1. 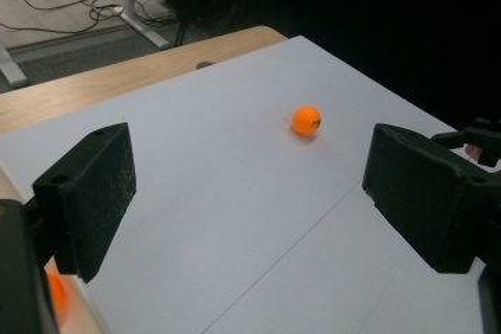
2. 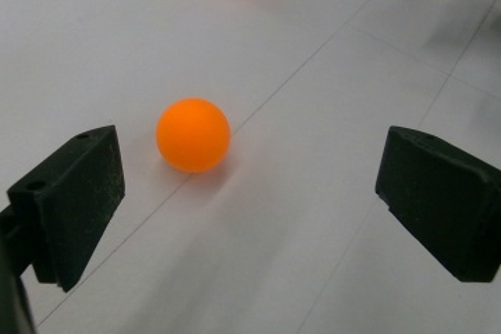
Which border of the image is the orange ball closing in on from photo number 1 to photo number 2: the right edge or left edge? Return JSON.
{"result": "left edge"}
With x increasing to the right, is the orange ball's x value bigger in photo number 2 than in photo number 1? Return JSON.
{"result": "no"}
